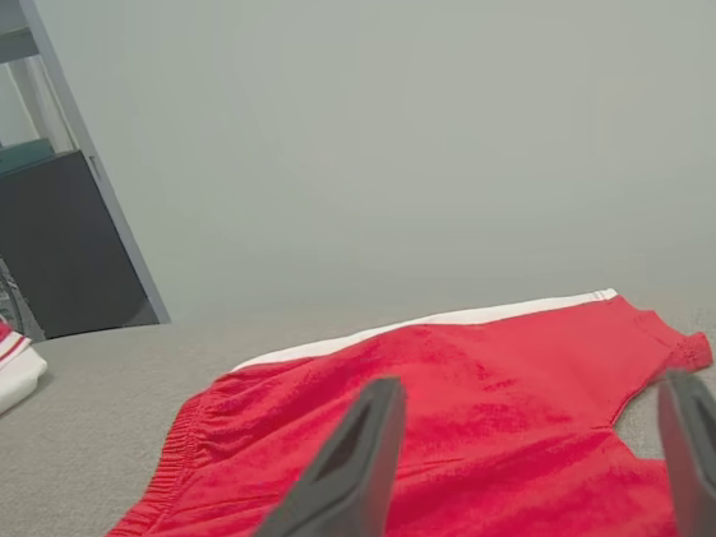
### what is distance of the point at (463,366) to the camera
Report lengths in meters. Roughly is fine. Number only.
0.37

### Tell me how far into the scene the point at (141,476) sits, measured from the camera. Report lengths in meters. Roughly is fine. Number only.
0.38

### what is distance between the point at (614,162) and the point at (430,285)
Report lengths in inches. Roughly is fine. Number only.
11

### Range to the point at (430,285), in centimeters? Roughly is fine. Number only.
84

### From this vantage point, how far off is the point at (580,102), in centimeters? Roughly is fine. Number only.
68

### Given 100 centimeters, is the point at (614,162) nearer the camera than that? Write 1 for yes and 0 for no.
1

